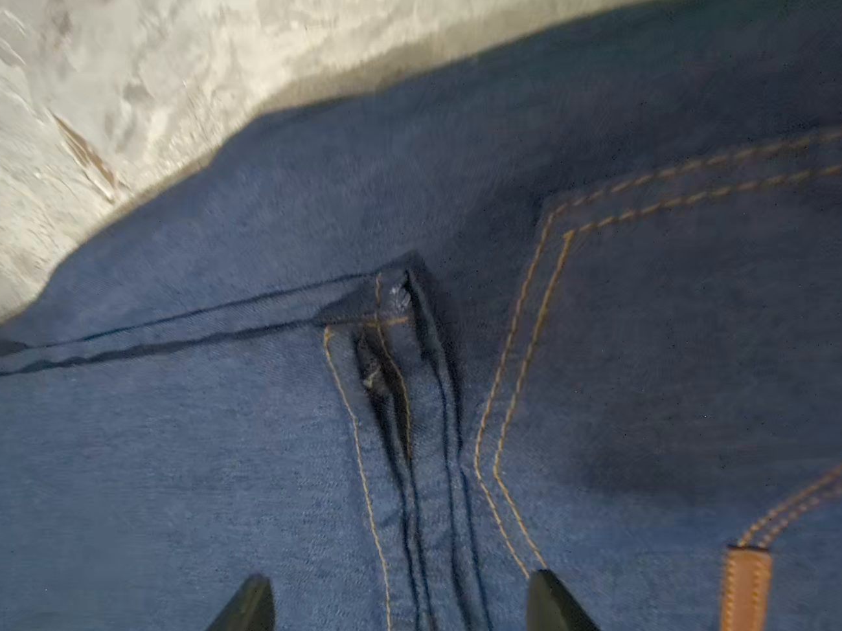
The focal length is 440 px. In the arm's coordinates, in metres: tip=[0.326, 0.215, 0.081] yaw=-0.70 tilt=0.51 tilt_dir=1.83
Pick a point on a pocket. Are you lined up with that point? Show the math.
Pocket: pixel (747, 309)
Spot straight below the gripper: (451, 497)
Offset right in the picture ~ 0.068 m
Offset up in the picture ~ 0.057 m
Picture right, in the arm's axes = (cos(yaw), sin(yaw)) = (cos(-0.70), sin(-0.70)) = (0.765, -0.644)
Picture up, in the arm's axes = (-sin(yaw), cos(yaw)) = (0.644, 0.765)
Move = offset right * picture right + offset up * picture up = 0.068 * (0.765, -0.644) + 0.057 * (0.644, 0.765) = (0.089, 0.000) m
Target = tip + move = (0.326, 0.215) + (0.089, 0.000) = (0.415, 0.215) m
Distance to move = sqrt(0.089**2 + 0.000**2) = 0.089 m
Lined up (within 0.02 m)? 0.089 >= 0.02, so no
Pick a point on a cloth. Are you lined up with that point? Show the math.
Cloth: pixel (600, 306)
Spot straight below the gripper: (451, 497)
Offset right in the picture ~ 0.038 m
Offset up in the picture ~ 0.057 m
Picture right, in the arm's axes = (cos(yaw), sin(yaw)) = (cos(-0.70), sin(-0.70)) = (0.765, -0.644)
Picture up, in the arm's axes = (-sin(yaw), cos(yaw)) = (0.644, 0.765)
Move = offset right * picture right + offset up * picture up = 0.038 * (0.765, -0.644) + 0.057 * (0.644, 0.765) = (0.066, 0.019) m
Target = tip + move = (0.326, 0.215) + (0.066, 0.019) = (0.392, 0.234) m
Distance to move = sqrt(0.066**2 + 0.019**2) = 0.069 m
Lined up (within 0.02 m)? 0.069 >= 0.02, so no
